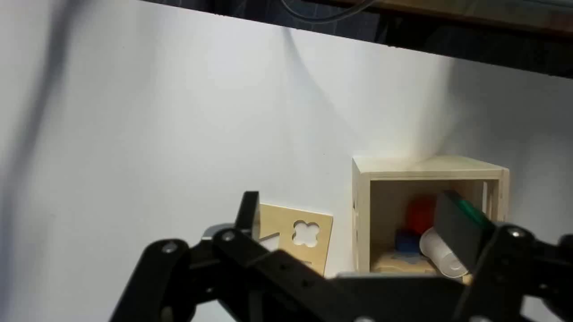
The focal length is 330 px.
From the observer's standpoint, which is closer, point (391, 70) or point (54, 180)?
point (391, 70)

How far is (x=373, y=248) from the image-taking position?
459 mm

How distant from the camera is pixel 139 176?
19.95 inches

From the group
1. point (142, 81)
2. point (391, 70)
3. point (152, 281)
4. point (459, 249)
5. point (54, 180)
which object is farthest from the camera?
point (54, 180)

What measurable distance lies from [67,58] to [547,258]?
1.974 ft

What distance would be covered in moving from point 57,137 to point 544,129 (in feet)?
2.290

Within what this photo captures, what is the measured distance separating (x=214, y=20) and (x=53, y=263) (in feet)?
1.575

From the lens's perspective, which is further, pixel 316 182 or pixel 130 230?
pixel 130 230

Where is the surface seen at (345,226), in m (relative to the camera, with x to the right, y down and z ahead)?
(0.083, 0.091, 0.471)

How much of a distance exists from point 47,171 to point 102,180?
96 mm

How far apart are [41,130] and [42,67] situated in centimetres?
9.8

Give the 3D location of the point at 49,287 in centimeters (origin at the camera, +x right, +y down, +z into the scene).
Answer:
(-41.0, 21.5, 56.5)

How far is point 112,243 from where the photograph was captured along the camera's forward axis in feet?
1.743

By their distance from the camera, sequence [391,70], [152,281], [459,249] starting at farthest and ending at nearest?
1. [391,70]
2. [459,249]
3. [152,281]

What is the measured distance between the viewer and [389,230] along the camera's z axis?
0.461 m

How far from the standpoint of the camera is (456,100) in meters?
0.430

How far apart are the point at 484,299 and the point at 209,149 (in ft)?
1.449

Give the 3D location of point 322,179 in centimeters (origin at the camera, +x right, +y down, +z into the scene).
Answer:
(4.9, 2.3, 46.6)

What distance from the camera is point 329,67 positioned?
0.445 metres

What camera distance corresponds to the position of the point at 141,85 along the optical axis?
1.596ft

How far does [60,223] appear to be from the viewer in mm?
541

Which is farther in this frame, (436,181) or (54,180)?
(54,180)

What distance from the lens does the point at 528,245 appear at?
0.356 ft
